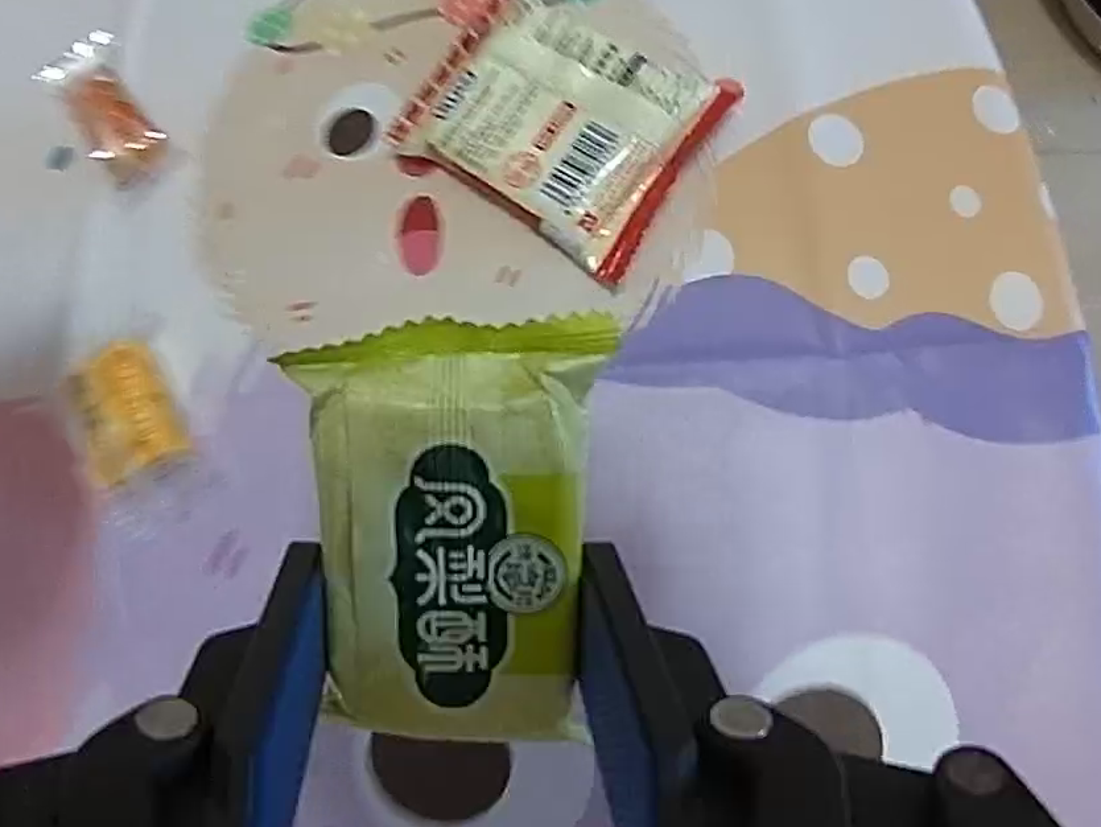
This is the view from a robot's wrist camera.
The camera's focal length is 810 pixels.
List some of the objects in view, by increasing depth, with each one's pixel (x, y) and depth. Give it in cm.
- orange wrapped candy: [132, 423]; 23.1 cm
- orange wrapped candy: [115, 130]; 26.1 cm

